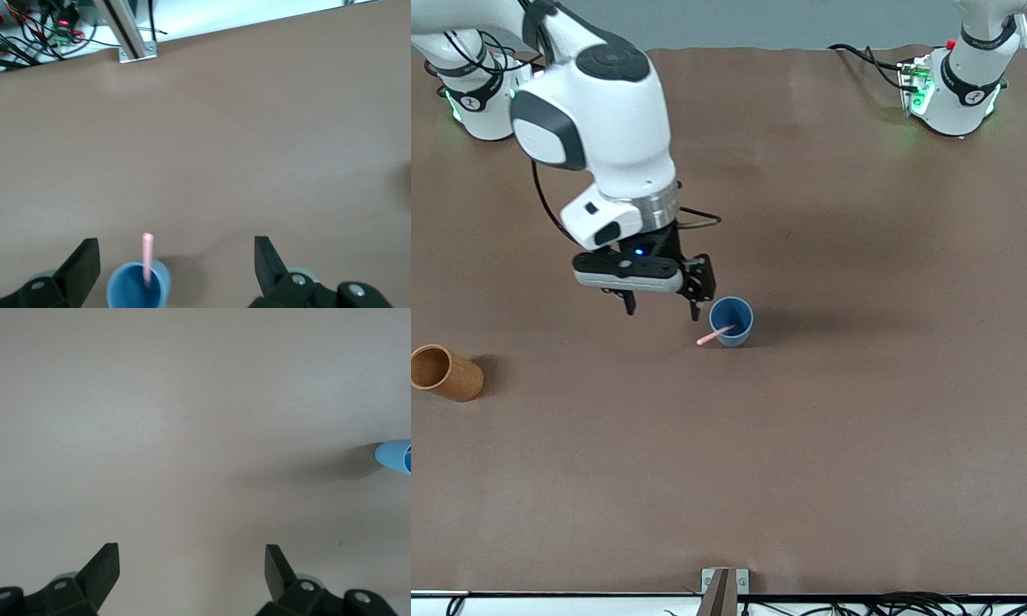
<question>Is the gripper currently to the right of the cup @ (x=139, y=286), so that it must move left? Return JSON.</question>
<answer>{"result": true}</answer>
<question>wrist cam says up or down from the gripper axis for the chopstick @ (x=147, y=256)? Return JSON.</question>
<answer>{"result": "down"}</answer>
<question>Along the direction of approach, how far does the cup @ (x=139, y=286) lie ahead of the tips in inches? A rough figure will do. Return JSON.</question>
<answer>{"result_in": 8}</answer>
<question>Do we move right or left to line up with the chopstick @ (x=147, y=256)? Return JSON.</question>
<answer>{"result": "left"}</answer>
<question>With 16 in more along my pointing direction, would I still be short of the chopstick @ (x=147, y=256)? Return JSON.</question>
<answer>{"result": false}</answer>
